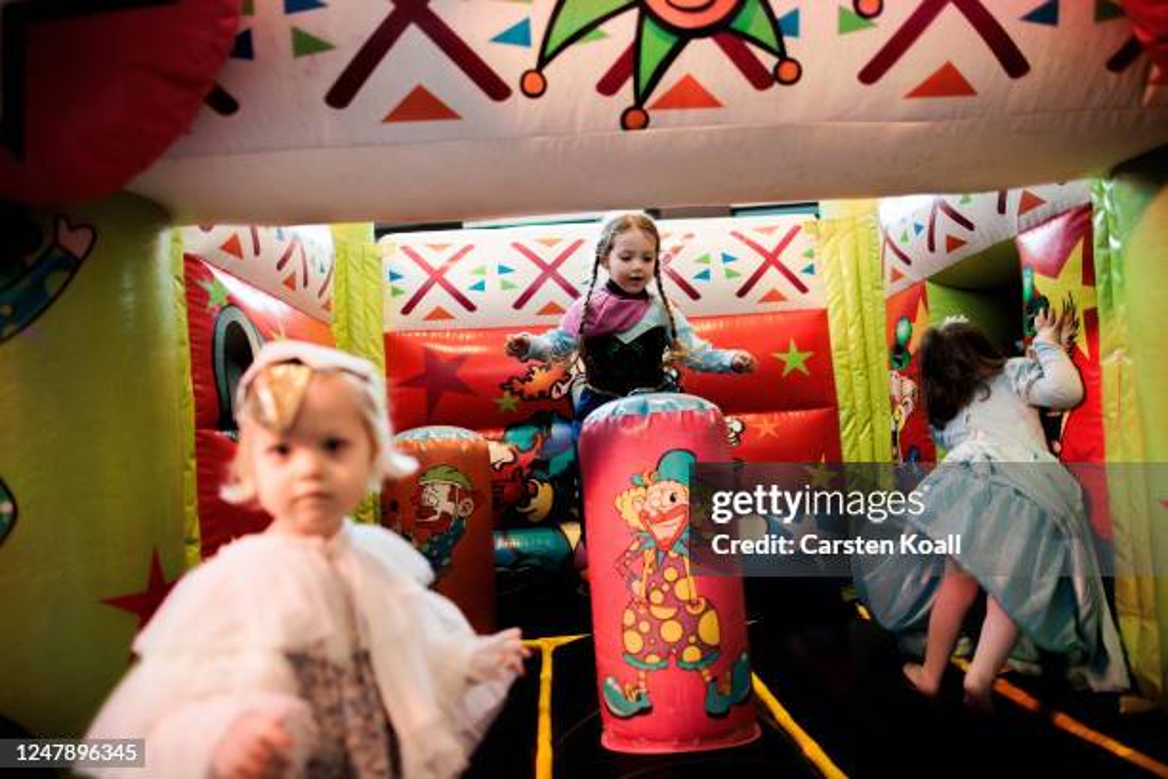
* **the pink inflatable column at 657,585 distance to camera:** 3.18 m
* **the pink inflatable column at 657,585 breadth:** 0.34 m
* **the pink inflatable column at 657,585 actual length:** 0.83 m
